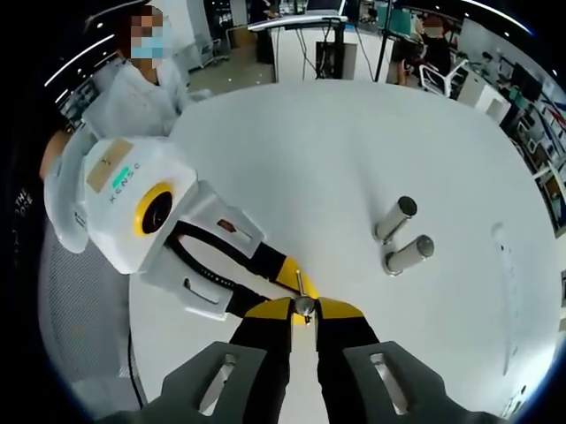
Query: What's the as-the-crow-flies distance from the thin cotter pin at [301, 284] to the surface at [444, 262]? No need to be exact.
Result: approx. 18 cm
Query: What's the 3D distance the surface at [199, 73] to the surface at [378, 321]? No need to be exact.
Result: approx. 404 cm
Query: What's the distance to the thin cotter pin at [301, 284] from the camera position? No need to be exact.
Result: approx. 13 cm
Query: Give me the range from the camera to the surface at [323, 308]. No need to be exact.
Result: approx. 9 cm
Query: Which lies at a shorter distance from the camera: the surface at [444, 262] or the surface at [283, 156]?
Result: the surface at [444, 262]
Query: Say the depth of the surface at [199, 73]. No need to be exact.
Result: approx. 242 cm
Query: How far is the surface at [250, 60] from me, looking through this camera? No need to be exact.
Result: approx. 240 cm
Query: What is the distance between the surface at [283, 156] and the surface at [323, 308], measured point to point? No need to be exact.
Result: approx. 21 cm
